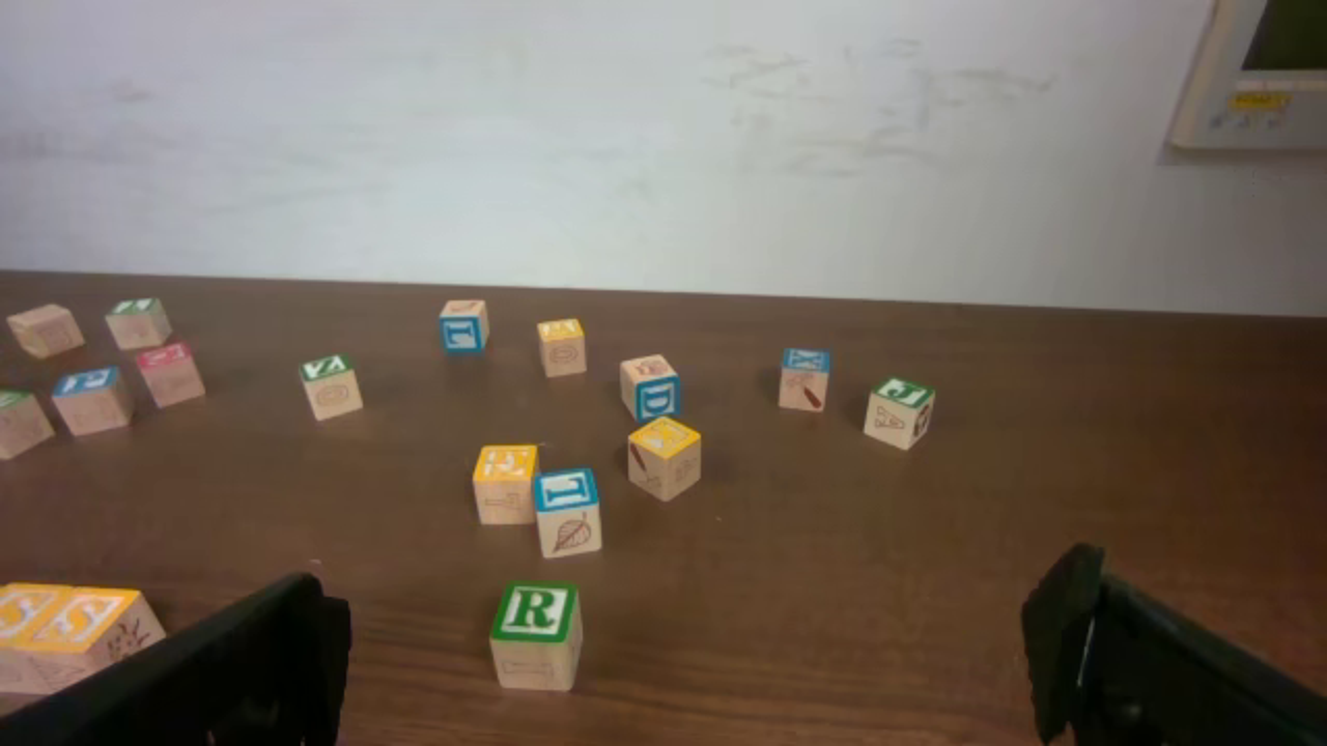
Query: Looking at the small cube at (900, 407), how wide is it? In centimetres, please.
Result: 3.5
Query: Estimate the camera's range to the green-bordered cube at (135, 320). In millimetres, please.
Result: 528
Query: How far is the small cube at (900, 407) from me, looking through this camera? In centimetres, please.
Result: 40.6
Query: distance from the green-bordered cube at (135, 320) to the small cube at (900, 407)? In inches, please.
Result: 22.7
